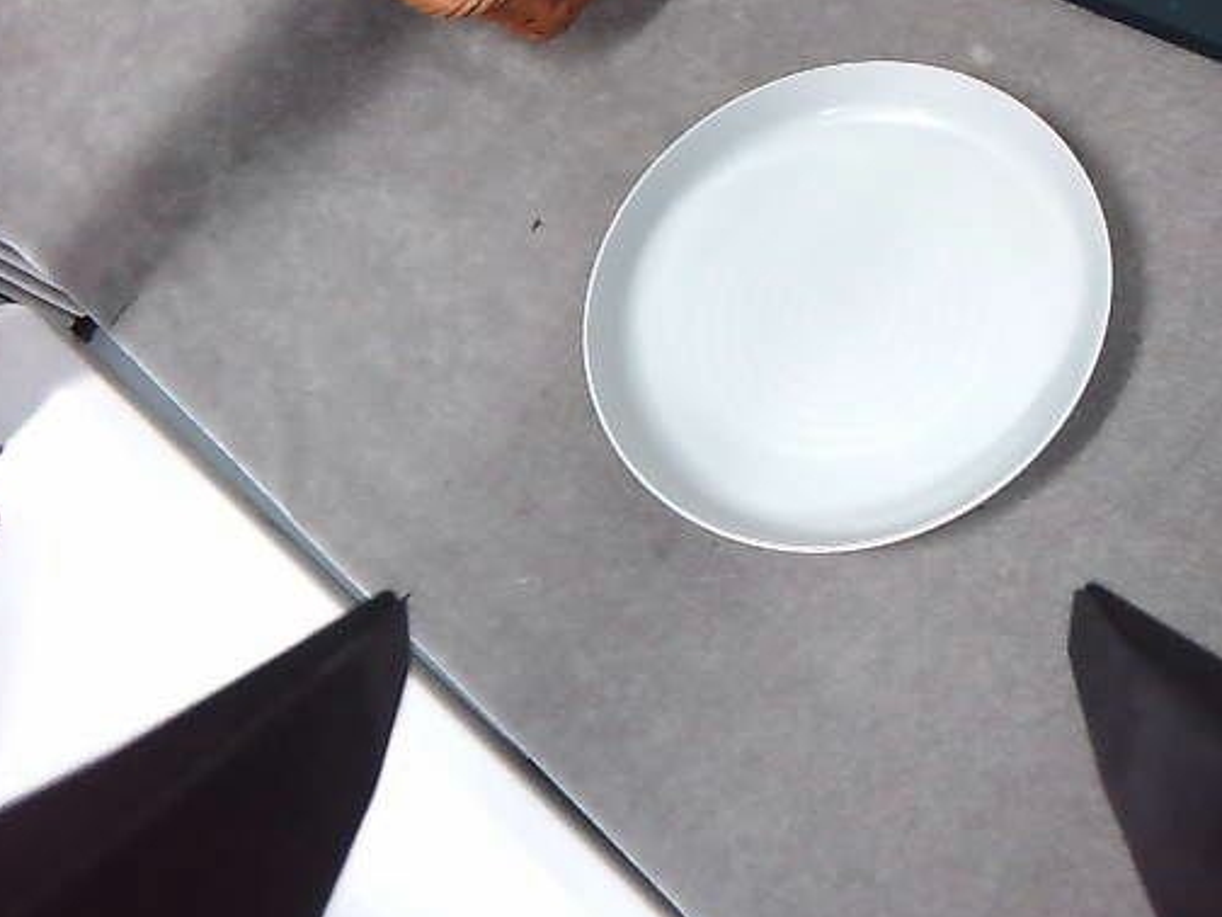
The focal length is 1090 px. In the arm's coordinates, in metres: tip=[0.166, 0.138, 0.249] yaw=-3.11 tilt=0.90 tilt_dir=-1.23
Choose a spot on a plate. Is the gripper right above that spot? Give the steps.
Plate: at (847, 302)
Where the gripper would land: (1014, 810)
Offset right in the image ≈ -0.039 m
Offset up in the image ≈ 0.167 m
Image right, in the arm's axes = (cos(yaw), sin(yaw)) = (cos(-3.11), sin(-3.11)) = (-1.000, -0.032)
Image up, in the arm's axes = (-sin(yaw), cos(yaw)) = (0.032, -1.000)
Move = offset right · image right + offset up · image up = -0.039 · (-1.000, -0.032) + 0.167 · (0.032, -1.000) = (0.044, -0.166) m
New position = tip + move = (0.166, 0.138) + (0.044, -0.166) = (0.210, -0.028) m
Distance to move = √(0.044² + (-0.166)²) = 0.172 m
Lined up (within 0.02 m)? 0.172 ≥ 0.02, so no
